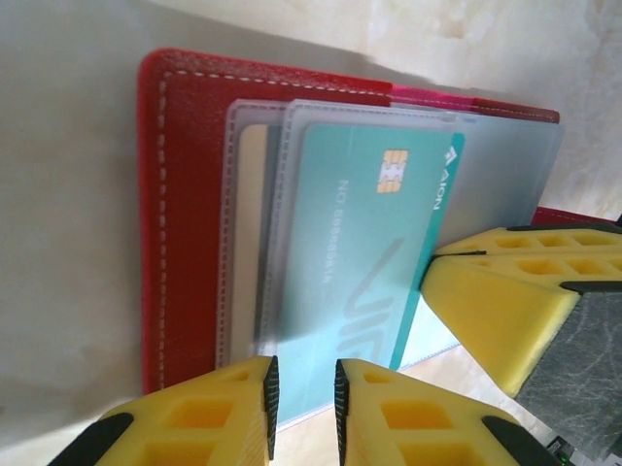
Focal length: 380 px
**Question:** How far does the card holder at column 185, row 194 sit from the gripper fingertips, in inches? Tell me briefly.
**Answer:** About 2.1 in.

